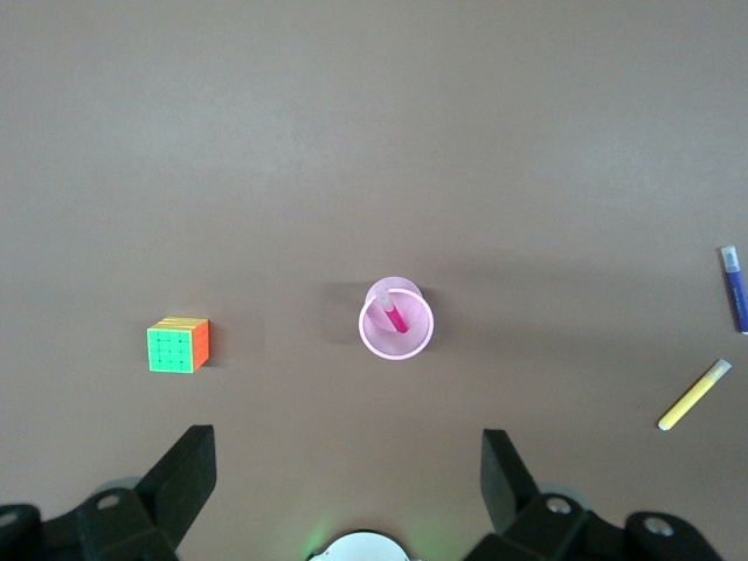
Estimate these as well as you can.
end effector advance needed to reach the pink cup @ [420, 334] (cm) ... 40
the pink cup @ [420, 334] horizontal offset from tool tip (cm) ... right by 6
